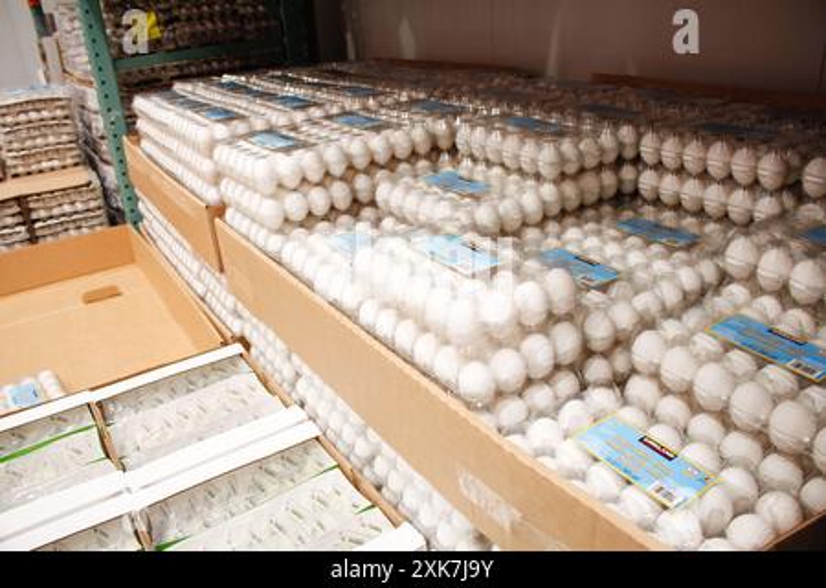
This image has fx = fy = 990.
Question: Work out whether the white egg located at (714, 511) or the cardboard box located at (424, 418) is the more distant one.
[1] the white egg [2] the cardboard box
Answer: 2

